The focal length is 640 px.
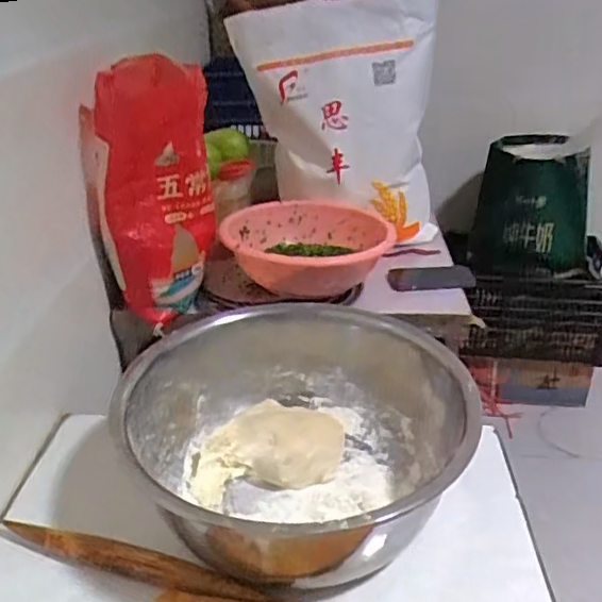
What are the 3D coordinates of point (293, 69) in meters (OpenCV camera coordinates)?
(-0.015, -0.449, 1.244)

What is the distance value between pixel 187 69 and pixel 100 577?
0.775 metres

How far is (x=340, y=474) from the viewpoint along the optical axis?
79.8cm

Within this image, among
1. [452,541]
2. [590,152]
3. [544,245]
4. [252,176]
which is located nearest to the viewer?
[452,541]

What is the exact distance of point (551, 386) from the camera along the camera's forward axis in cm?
199.5

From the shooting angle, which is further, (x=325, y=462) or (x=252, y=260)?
(x=252, y=260)

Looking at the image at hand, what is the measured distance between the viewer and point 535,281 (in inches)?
79.81

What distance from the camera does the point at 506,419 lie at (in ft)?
6.655

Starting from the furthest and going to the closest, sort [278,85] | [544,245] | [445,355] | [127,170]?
[544,245]
[278,85]
[127,170]
[445,355]

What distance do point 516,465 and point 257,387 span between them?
49.29 inches

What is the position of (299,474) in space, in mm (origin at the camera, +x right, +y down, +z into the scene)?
(-2, 209, 770)

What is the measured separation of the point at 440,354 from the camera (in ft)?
2.598

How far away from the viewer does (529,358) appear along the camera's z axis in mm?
1960

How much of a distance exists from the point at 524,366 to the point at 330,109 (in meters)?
1.107

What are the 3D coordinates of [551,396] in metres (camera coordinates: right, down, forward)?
(0.782, 0.297, 2.001)

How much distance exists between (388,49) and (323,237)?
382 millimetres

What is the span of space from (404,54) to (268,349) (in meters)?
0.665

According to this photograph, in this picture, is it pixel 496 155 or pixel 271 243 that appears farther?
pixel 496 155

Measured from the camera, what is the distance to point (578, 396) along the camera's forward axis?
2000 millimetres

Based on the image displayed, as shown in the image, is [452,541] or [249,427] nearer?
[452,541]

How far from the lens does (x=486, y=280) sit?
6.434ft

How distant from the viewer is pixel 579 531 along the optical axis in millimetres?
1805

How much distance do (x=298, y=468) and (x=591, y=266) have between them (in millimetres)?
1678
